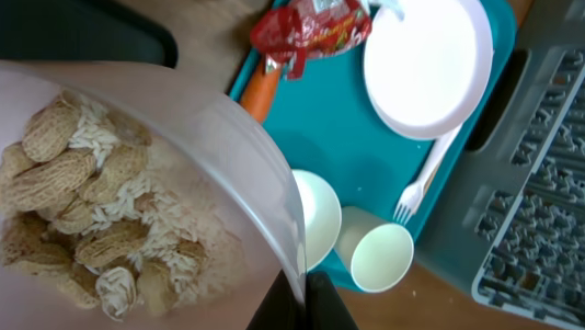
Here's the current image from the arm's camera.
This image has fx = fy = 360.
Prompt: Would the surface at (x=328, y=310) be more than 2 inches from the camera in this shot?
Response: Yes.

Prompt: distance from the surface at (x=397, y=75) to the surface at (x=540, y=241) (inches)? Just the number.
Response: 15.4

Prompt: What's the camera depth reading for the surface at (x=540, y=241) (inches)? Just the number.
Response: 22.2

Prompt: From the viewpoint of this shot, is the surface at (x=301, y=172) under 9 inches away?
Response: No.

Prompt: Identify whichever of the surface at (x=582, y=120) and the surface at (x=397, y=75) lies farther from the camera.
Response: surface at (x=582, y=120)

